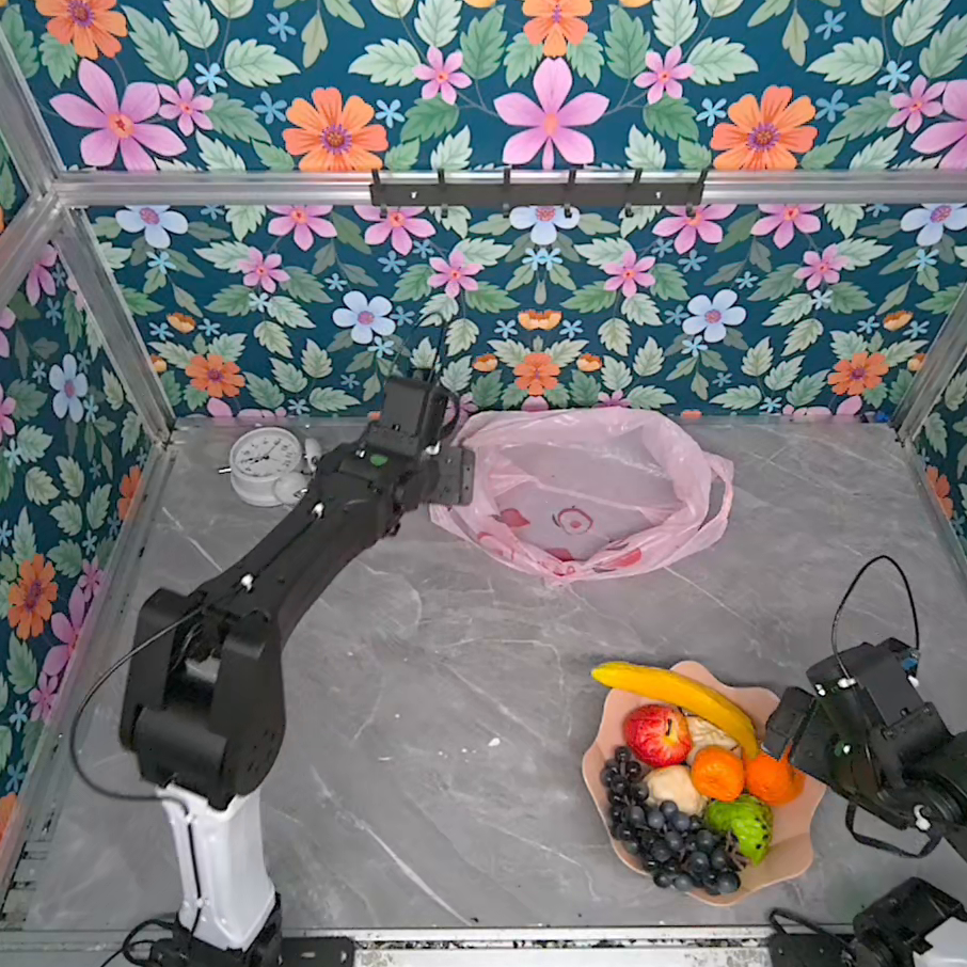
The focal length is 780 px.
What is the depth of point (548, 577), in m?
1.017
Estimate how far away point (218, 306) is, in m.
1.099
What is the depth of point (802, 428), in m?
1.233
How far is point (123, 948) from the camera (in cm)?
76.0
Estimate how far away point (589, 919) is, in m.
0.796
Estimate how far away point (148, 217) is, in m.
0.995
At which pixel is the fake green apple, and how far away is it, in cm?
(750, 821), 77.3 cm
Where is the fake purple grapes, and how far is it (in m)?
(678, 849), 0.749 m
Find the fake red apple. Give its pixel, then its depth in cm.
(661, 733), 84.1 cm
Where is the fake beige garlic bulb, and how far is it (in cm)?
(674, 781), 81.7 cm
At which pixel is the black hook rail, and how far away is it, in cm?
(440, 193), 93.7 cm
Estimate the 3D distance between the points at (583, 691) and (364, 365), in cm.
58.4
